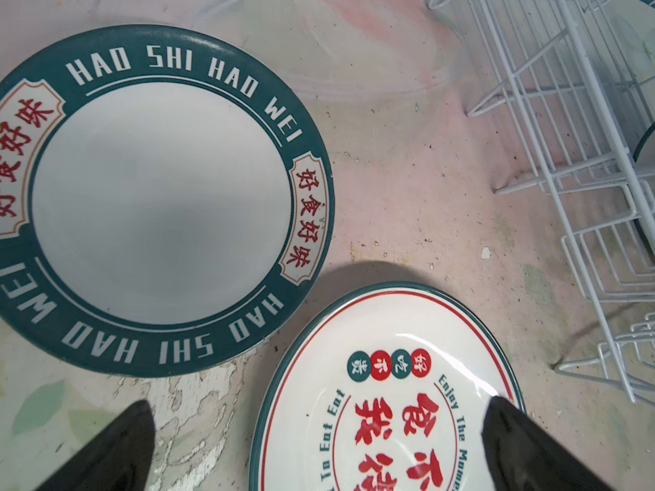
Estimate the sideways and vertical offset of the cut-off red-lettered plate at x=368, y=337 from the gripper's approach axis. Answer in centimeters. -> right 3.9 centimeters, down 8.8 centimeters
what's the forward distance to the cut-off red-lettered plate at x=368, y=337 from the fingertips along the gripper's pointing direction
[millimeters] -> 115 millimeters
